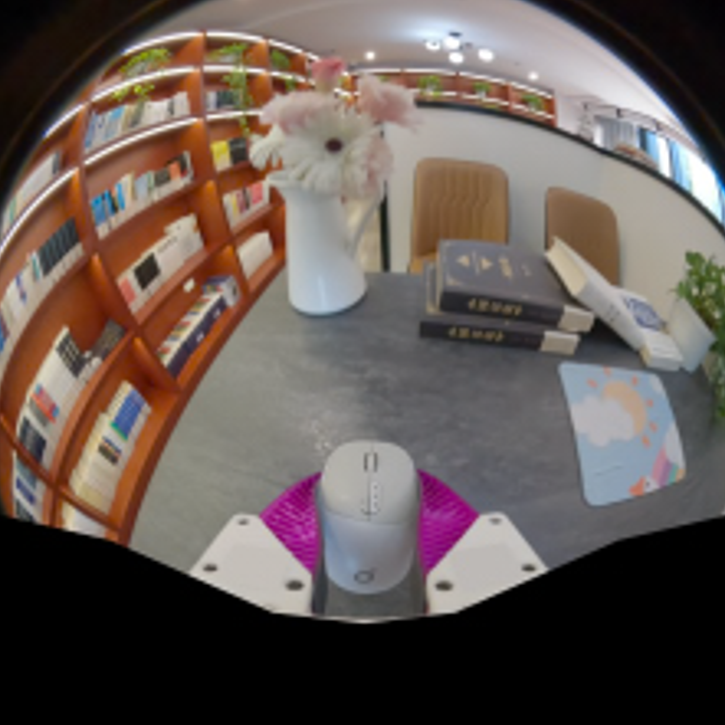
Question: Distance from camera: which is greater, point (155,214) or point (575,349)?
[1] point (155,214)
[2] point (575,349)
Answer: 1

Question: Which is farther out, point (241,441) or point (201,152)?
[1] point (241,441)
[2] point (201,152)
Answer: 2

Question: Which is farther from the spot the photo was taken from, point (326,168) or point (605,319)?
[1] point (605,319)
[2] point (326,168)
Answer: 1

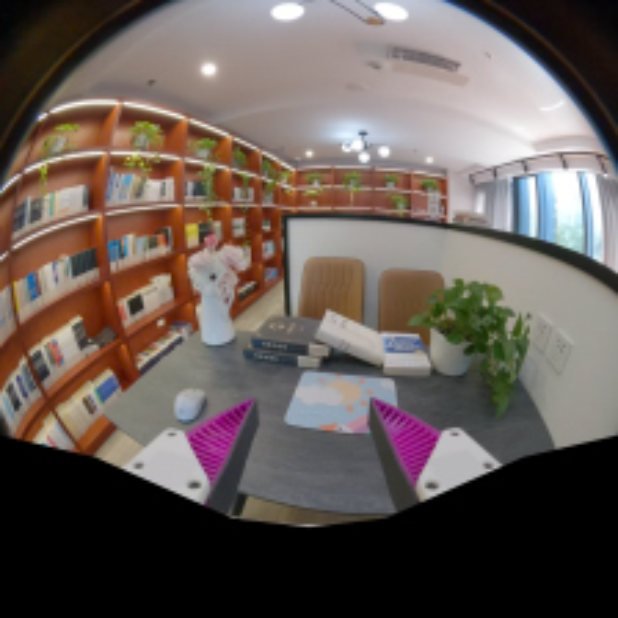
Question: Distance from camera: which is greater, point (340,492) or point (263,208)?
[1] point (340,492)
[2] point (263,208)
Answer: 2

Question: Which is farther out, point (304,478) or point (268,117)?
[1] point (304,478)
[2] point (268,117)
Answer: 2

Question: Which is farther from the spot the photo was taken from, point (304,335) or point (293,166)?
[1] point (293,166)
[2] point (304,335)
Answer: 1

